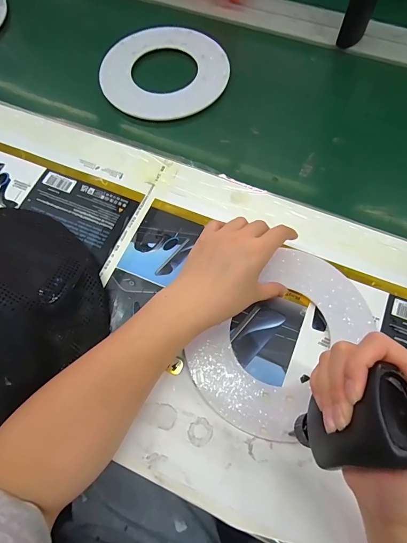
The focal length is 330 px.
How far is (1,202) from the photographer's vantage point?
416 mm

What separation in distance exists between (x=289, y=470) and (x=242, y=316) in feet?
0.495

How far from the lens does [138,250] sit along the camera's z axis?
15.39 inches

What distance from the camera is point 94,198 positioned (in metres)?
0.420

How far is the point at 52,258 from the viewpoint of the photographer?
35.6 centimetres

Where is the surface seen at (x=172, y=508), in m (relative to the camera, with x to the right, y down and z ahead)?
(-0.038, 0.297, 0.412)

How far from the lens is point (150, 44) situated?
527 mm

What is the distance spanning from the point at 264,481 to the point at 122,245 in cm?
28.7

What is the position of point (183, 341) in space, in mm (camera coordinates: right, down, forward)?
(-17, 60, 284)

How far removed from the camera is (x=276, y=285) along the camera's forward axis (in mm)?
344

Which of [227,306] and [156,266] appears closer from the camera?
[227,306]

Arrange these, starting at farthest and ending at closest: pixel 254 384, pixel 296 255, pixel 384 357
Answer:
pixel 296 255 > pixel 254 384 > pixel 384 357

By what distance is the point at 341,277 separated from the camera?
0.365 m

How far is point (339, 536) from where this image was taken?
0.284 metres

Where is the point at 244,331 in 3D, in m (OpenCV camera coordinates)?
(0.044, 0.064, 0.353)

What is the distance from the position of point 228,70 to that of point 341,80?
17.5cm

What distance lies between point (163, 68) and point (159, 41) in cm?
6.7

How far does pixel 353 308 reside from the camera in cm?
35.3

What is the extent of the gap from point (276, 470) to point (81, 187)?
389mm

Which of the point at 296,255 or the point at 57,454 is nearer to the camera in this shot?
the point at 57,454

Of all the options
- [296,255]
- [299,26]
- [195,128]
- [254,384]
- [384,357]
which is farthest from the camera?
[299,26]

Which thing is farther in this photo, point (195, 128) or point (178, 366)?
point (195, 128)

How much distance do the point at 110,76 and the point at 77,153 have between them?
148 mm
